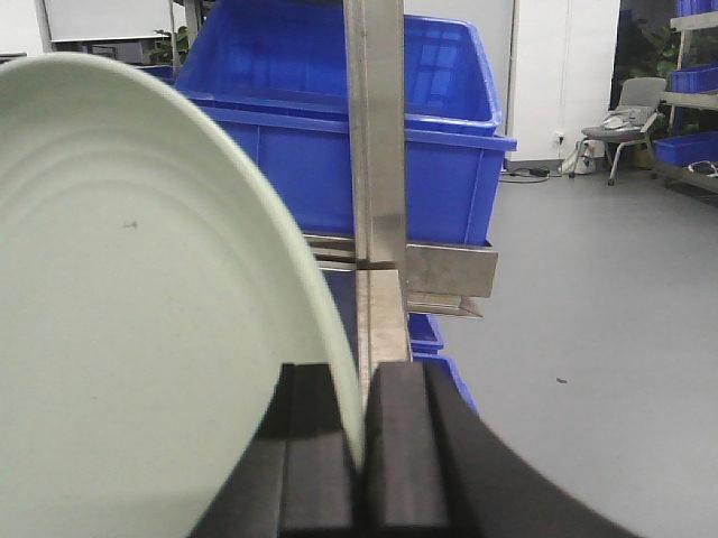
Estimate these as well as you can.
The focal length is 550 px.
Input: i need the depth for the green plate at pixel (147,315)
Report lengths in cm. Roughly is fine. Leave out the unit.
Output: 16
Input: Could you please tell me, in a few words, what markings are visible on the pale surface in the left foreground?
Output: A few small dark specks
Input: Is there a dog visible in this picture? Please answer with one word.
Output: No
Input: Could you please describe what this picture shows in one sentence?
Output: A large pale green, plate-like object fills the left foreground next to dark gripper fingers, with blue bins on a metal rack, a grey floor and a chair in the background.
Input: quick check: the spot at pixel (353,393) or the point at pixel (376,168) closer to cam?
Output: spot at pixel (353,393)
